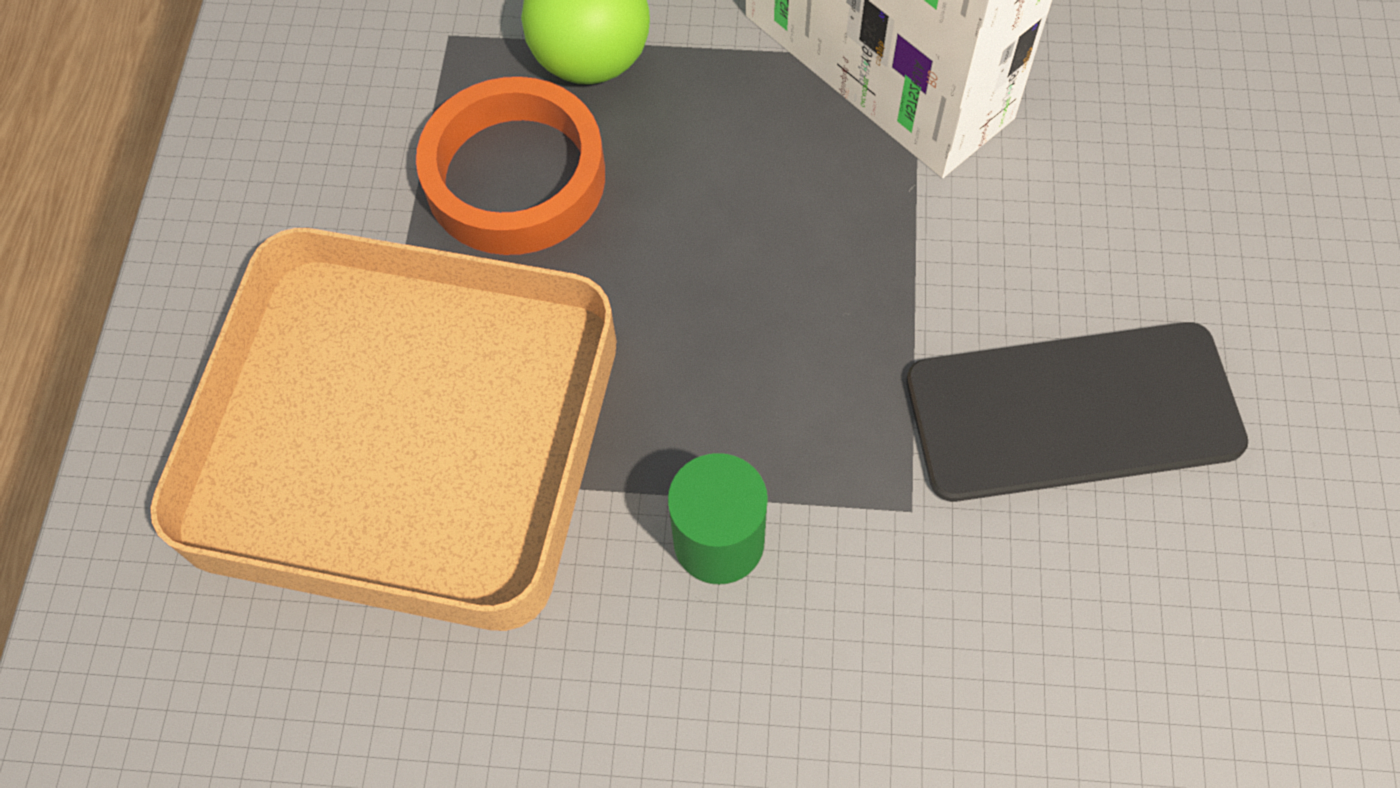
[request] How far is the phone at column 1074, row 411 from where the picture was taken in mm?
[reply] 635 mm
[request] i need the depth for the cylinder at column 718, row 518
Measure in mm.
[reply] 567 mm
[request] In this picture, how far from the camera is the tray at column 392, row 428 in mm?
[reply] 646 mm
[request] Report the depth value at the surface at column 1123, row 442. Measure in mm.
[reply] 628 mm
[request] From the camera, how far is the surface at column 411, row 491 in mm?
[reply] 631 mm
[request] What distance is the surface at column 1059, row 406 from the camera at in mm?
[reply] 637 mm
